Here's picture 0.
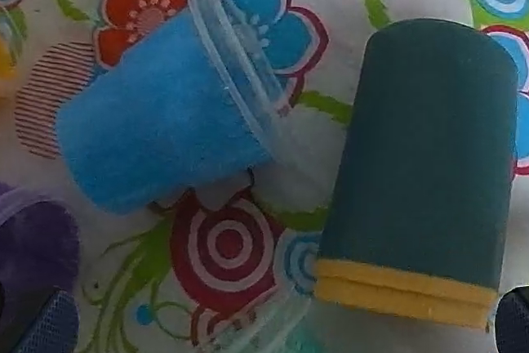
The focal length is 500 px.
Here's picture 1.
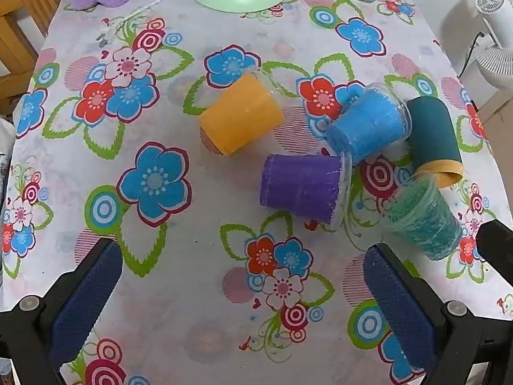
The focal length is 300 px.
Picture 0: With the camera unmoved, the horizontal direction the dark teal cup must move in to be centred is left.
